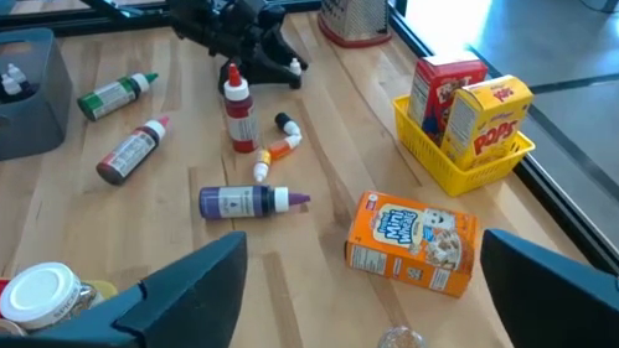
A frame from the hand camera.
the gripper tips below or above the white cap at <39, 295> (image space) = above
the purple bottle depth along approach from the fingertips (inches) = 11.9
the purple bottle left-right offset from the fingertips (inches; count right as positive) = -4.8
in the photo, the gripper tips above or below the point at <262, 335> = above
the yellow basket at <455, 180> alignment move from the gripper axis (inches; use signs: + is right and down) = [5.0, 4.2]
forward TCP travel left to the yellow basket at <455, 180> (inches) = 13.3
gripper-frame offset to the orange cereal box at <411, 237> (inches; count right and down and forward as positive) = [2.5, 5.3, 10.0]
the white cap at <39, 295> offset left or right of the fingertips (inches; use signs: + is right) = -8.4
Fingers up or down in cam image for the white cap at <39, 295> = down
